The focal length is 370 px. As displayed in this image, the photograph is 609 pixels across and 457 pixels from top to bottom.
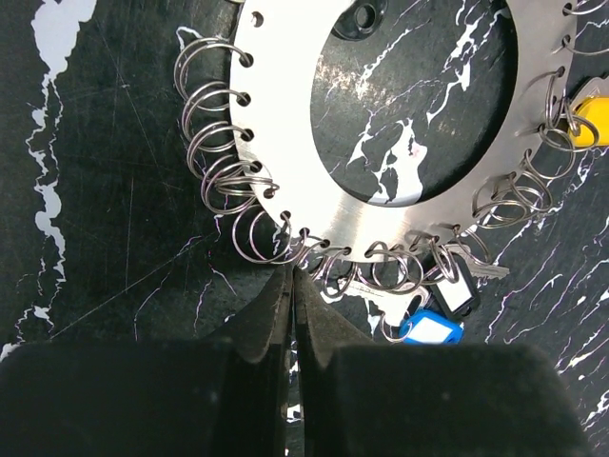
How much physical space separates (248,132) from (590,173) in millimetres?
177

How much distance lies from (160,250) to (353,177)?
80mm

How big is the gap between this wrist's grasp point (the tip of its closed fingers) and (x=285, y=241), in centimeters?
1.5

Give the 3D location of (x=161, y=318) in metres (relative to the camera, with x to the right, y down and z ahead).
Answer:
(-0.056, 0.036, 0.152)

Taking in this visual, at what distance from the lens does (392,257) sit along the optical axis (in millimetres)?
170

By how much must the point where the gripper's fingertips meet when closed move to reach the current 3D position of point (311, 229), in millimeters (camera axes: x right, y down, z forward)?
(8, -19, 0)

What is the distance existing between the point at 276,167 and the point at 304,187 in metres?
0.014

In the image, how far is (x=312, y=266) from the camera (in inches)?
6.35

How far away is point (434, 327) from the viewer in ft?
0.647

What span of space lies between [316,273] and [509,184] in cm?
9.7

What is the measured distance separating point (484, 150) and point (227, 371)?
16.0cm

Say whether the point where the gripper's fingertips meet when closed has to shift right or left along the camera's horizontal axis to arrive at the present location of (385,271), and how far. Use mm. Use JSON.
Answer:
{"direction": "right", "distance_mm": 43}

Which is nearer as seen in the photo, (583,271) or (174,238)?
(174,238)

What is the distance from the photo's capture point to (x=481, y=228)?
182mm

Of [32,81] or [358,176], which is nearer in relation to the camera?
[32,81]

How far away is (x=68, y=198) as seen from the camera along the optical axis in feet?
0.400

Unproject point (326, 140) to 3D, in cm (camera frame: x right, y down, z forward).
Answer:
(1.1, -3.4, 13.9)

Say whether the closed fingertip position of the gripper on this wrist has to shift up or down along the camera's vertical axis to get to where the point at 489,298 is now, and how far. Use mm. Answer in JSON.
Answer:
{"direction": "down", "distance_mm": 19}

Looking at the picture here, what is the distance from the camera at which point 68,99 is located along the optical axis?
0.360 ft

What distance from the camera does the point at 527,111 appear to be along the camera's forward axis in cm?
15.4

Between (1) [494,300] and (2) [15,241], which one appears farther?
(1) [494,300]

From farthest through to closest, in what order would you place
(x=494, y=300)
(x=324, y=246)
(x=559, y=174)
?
(x=494, y=300)
(x=559, y=174)
(x=324, y=246)

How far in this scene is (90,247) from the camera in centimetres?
13.1

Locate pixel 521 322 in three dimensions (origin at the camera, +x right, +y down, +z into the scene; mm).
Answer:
(139, 56, 228)

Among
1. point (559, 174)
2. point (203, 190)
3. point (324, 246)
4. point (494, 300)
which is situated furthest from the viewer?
point (494, 300)

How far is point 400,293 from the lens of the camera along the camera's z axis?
181 mm

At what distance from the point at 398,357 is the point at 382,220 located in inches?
5.06
